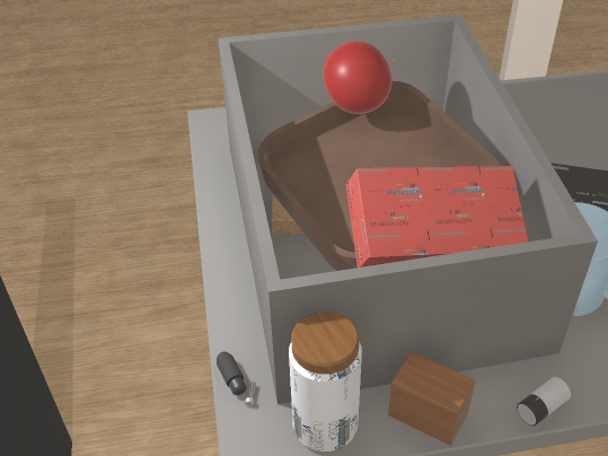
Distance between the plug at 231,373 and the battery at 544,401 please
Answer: 30.7 centimeters
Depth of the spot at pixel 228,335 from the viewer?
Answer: 86.0 centimeters
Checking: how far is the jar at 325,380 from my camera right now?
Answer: 67.2 centimeters
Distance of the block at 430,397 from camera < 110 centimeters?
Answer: yes
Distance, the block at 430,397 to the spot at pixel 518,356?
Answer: 14.0 centimeters
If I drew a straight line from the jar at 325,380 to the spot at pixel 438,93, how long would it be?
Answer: 51.6 centimeters
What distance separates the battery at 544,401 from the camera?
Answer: 76.1 centimeters
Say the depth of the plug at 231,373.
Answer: 80.4 centimeters
